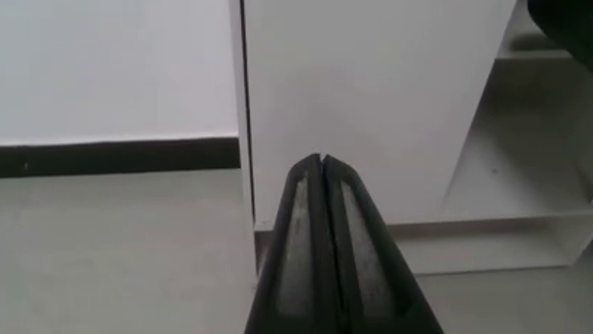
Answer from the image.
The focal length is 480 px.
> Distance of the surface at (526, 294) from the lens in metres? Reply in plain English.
Around 0.665 m.
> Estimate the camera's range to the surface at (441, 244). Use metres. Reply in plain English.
The camera is 0.695 m from the surface at (441, 244).
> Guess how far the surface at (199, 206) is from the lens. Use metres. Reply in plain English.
I'd say 0.729 m.
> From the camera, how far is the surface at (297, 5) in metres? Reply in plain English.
Roughly 0.389 m from the viewpoint.
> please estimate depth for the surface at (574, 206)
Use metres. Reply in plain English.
Roughly 0.594 m from the viewpoint.
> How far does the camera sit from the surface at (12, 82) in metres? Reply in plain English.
0.656 m, roughly.
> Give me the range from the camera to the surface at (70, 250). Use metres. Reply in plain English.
I'd say 0.665 m.
